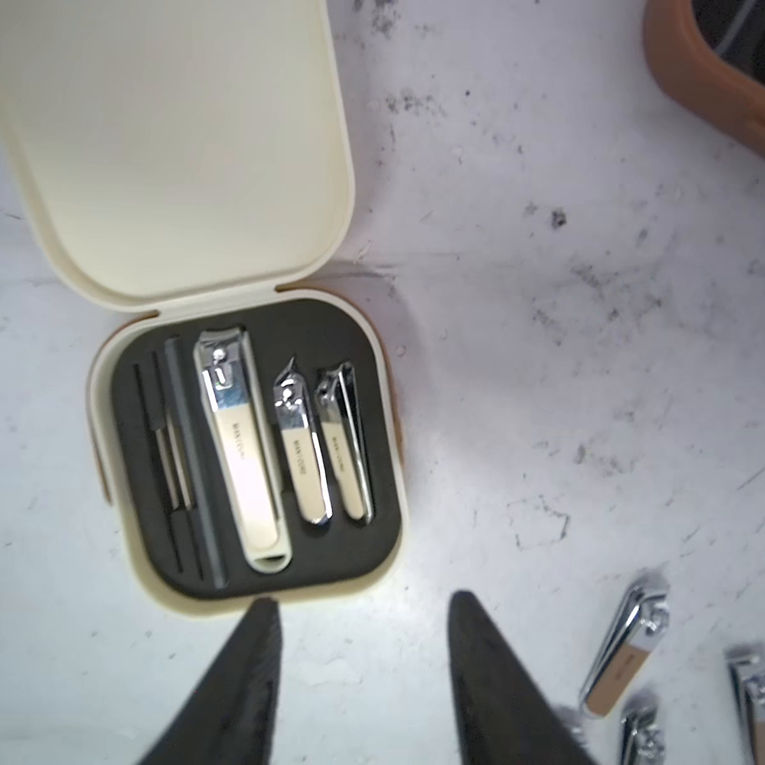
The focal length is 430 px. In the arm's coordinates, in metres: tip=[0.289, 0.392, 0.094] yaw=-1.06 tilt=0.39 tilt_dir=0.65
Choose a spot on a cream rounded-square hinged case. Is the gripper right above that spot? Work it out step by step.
Cream rounded-square hinged case: at (166, 132)
Going straight down, the gripper lands at: (372, 509)
Offset right in the image ≈ -0.066 m
Offset up in the image ≈ 0.120 m
Image right, in the arm's axes = (cos(yaw), sin(yaw)) = (cos(-1.06), sin(-1.06)) = (0.489, -0.872)
Image up, in the arm's axes = (-sin(yaw), cos(yaw)) = (0.872, 0.489)
Move = offset right × image right + offset up × image up = -0.066 × (0.489, -0.872) + 0.120 × (0.872, 0.489) = (0.072, 0.116) m
Target = tip + move = (0.289, 0.392) + (0.072, 0.116) = (0.361, 0.508) m
Distance to move = √(0.072² + 0.116²) = 0.137 m
Lined up (within 0.02 m)? 0.137 ≥ 0.02, so no
